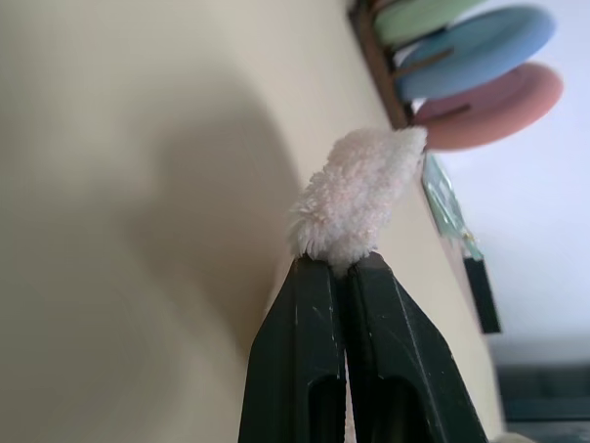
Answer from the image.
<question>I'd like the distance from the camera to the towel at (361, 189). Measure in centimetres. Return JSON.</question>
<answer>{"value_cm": 8.7}</answer>
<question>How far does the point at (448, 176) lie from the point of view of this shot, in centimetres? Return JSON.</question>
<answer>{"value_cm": 73.9}</answer>
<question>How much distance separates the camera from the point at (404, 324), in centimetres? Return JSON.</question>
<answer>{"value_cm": 6.5}</answer>
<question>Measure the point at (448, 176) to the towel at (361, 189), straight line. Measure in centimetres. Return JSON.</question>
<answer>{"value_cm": 71.5}</answer>
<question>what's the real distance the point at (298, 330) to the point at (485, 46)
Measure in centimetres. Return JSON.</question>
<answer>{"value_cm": 46.5}</answer>
